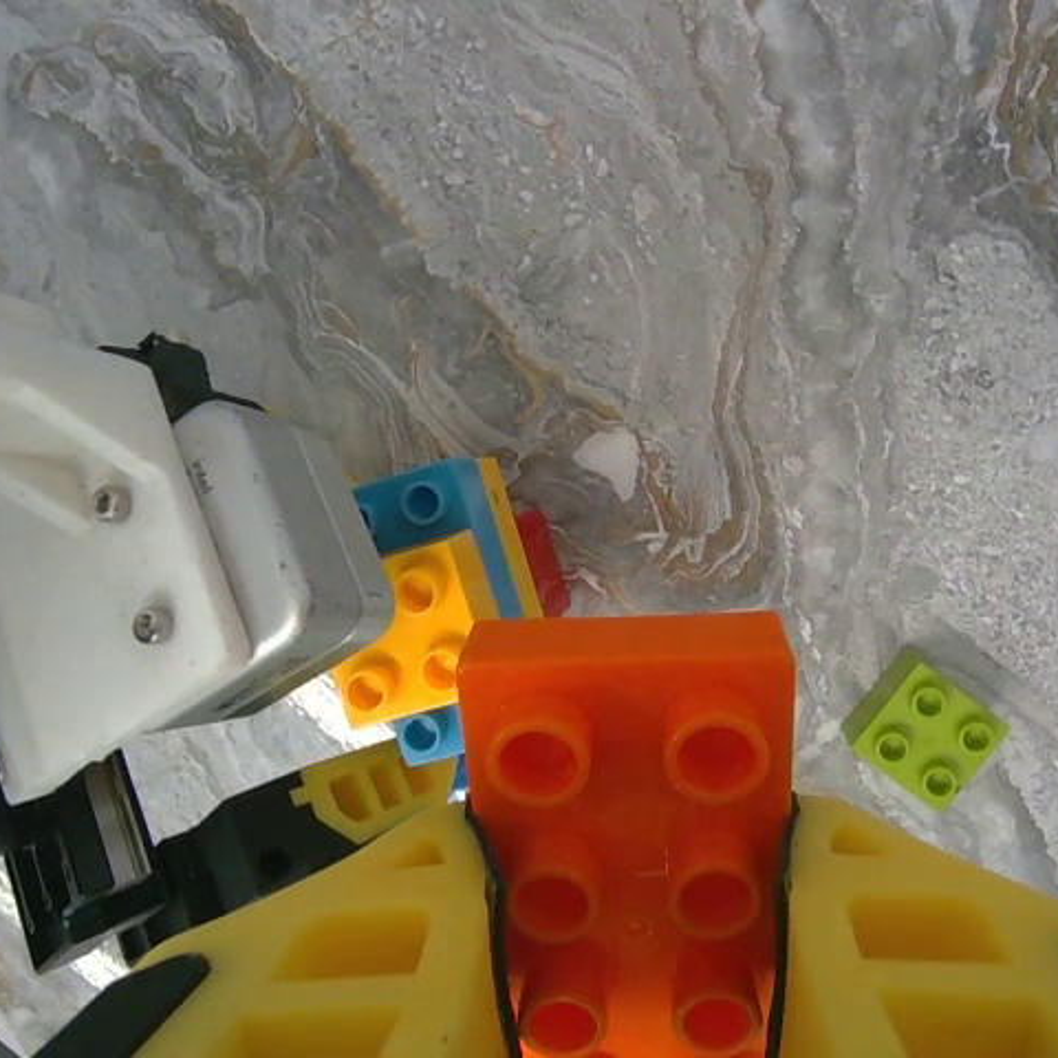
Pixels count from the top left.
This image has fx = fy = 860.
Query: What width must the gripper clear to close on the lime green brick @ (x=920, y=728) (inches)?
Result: 1.4 inches
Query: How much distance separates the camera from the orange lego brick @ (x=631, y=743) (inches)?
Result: 3.3 inches
